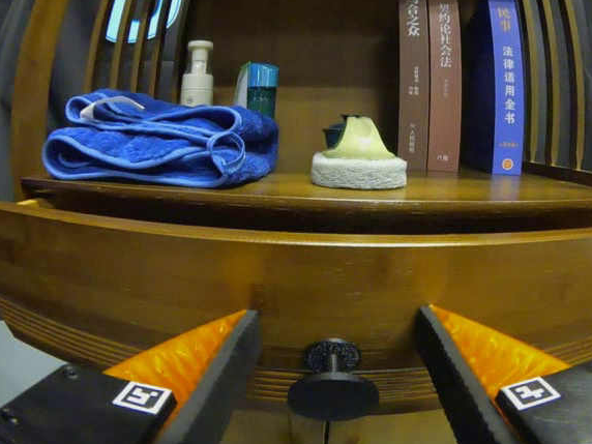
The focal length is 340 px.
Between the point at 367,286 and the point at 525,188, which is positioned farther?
the point at 525,188

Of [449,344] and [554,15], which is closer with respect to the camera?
[449,344]

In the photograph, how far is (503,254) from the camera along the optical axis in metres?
0.132

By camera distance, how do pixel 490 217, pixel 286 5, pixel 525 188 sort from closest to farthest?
pixel 490 217 → pixel 525 188 → pixel 286 5

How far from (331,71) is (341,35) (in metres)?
0.075

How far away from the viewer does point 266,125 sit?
303 mm

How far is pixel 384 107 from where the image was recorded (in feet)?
1.612

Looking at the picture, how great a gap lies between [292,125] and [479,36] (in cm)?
32.1

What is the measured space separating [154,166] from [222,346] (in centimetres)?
15.3

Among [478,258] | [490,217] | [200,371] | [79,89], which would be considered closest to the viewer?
[200,371]

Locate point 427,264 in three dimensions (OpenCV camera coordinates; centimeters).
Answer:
(5.6, 2.2, 13.7)

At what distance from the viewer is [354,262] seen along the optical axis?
0.139 meters

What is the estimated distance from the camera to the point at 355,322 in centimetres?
14.7

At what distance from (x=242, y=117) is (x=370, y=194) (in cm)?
11.3

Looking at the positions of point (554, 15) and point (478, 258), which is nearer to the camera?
point (478, 258)

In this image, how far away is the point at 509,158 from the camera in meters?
0.332

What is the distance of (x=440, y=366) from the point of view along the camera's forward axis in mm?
107

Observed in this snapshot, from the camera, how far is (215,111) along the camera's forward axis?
23.5 centimetres

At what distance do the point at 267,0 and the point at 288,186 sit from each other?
0.453m

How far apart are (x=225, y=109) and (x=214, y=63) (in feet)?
1.122

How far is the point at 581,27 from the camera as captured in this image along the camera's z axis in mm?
529

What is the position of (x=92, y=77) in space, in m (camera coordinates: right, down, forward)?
(-0.223, -0.164, 0.281)

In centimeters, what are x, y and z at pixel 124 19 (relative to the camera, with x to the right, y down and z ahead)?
(-22.2, -26.9, 30.3)
